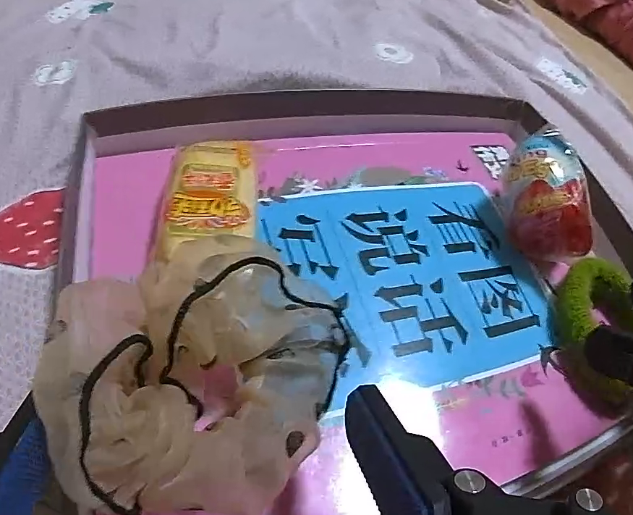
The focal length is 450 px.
(1) I want to know how far the surface at (233, 358) is from the camera. (in meters) Round it. Answer in a sentence.
Solution: It's roughly 0.13 m from the lens.
(2) I want to know how far the surface at (64, 140) is from the camera. (in meters) Round it. Answer in a sentence.
Solution: It's roughly 0.23 m from the lens.
(3) I want to know how far the surface at (396, 258) is from the camera. (in meters) Round it. Answer in a sentence.
Solution: It's roughly 0.22 m from the lens.
(4) I want to know how far the surface at (82, 453) is from the camera. (in meters) Round it. Answer in a sentence.
Solution: It's roughly 0.08 m from the lens.
(5) I want to know how far the surface at (503, 77) is from the camera. (in meters) Round it. Answer in a sentence.
Solution: It's roughly 0.36 m from the lens.
(6) I want to know how far the surface at (429, 417) is from the camera. (in meters) Round it. Answer in a sentence.
Solution: It's roughly 0.17 m from the lens.
(7) From the camera, how far is the surface at (417, 181) in meters? Round it. Tell me briefly.
Solution: Roughly 0.26 m.
